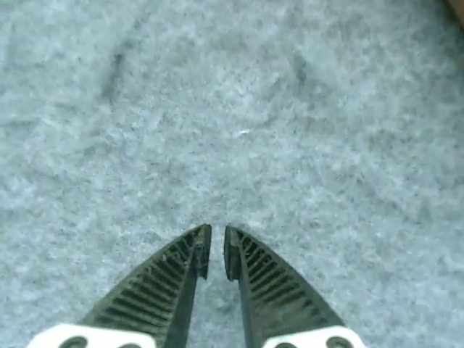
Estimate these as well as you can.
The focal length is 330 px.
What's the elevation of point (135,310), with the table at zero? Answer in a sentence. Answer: Its height is 5.2 cm.
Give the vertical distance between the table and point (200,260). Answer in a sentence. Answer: Its height is 2.5 cm.
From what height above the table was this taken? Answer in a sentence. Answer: It's 13.8 cm up.
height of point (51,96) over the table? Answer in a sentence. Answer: It's 0.0 cm up.
